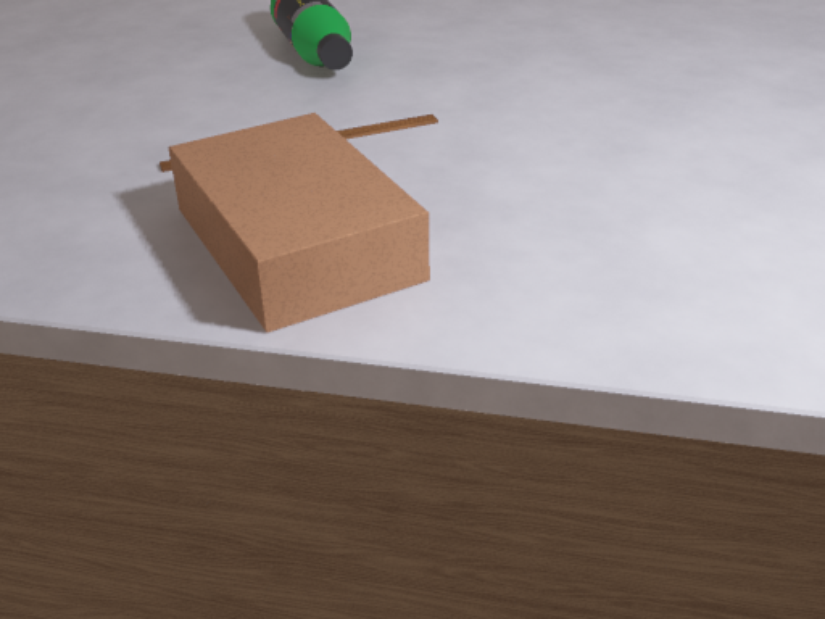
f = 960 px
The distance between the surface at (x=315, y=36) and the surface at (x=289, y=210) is 34.0 cm.
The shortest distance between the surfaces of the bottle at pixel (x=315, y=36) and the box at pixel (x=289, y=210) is 17.3 cm.
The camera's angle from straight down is 54°.
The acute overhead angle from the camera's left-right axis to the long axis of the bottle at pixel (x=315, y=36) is 70°.
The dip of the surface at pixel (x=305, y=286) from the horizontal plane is 90°.
